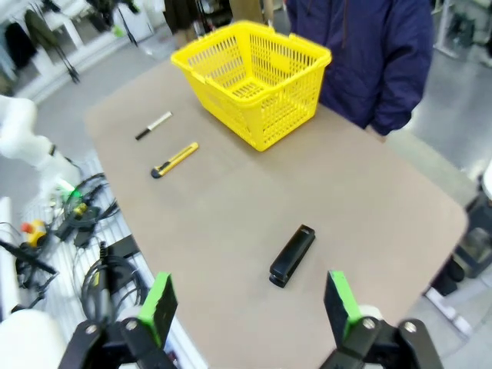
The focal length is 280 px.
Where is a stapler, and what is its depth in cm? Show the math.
Pixel: (292, 255)
Opposite edges: (273, 283), (308, 227)
Span in the image = sqrt((308 - 273)**2 + (283 - 227)**2) = 66 px
Real span ~ 12.0 cm
Distance from the camera = focal length * real span / span in the image = 280 * 12.0 / 66 = 50.9 cm
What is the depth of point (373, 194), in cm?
55.2
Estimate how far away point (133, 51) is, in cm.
335.5
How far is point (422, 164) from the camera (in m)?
1.614
